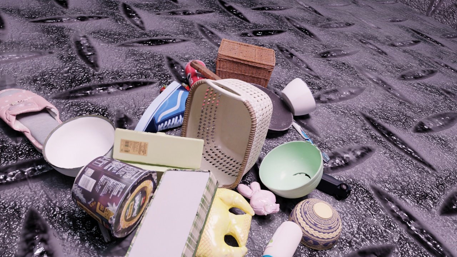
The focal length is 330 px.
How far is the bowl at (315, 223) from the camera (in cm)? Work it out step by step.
Opposite edges: (289, 220), (341, 220)
Real size ≈ 11.3 cm
Size in pixels = 341 - 289 = 52 px
Distance = focal length · real size / size in pixels = 330 · 11.3 / 52 = 71.7 cm
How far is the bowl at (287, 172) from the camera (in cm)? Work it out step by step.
Opposite edges: (259, 169), (323, 169)
Real size ≈ 15.1 cm
Size in pixels = 323 - 259 = 64 px
Distance = focal length · real size / size in pixels = 330 · 15.1 / 64 = 77.9 cm
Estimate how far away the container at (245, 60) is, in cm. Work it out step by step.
Opposite edges: (217, 57), (273, 69)
Real size ≈ 19.4 cm
Size in pixels = √((273 - 217)² + (69 - 57)²) = 57 px
Distance = focal length · real size / size in pixels = 330 · 19.4 / 57 = 112.3 cm
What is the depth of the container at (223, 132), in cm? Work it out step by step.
Opposite edges: (229, 78), (230, 189)
Real size ≈ 25.4 cm
Size in pixels = √((230 - 229)² + (189 - 78)²) = 111 px
Distance = focal length · real size / size in pixels = 330 · 25.4 / 111 = 75.5 cm
